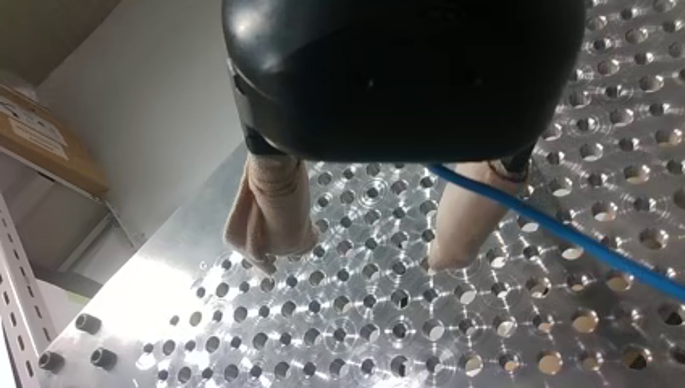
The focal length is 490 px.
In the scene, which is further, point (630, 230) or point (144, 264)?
point (144, 264)

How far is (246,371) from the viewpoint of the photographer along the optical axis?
0.233 metres

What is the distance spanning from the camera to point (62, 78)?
1.991 meters

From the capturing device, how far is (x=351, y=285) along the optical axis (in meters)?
0.229

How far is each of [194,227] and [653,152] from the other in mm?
235

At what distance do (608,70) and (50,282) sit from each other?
1.027 m

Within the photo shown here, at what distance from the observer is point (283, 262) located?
252mm

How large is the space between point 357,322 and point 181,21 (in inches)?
71.74

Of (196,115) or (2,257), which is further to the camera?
(196,115)

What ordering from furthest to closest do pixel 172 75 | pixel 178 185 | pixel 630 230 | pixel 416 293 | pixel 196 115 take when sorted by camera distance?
pixel 172 75, pixel 196 115, pixel 178 185, pixel 416 293, pixel 630 230

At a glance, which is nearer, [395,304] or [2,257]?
[395,304]

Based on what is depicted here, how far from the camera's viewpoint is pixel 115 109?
5.554 ft

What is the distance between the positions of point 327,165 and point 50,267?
4.755ft

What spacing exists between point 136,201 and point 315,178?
1305mm

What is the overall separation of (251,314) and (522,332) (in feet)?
0.423

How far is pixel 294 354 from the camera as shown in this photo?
0.739ft

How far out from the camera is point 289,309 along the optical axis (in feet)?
0.780

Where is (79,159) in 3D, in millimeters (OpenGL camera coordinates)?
(-796, 149, -1464)

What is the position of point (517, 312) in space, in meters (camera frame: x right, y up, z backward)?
(0.066, -0.040, -0.192)

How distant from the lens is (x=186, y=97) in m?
1.553

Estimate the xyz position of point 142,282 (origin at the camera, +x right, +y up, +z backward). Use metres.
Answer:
(-0.120, -0.043, -0.289)

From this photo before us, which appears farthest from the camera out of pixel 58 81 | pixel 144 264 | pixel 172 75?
pixel 58 81

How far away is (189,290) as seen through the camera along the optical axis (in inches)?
10.64
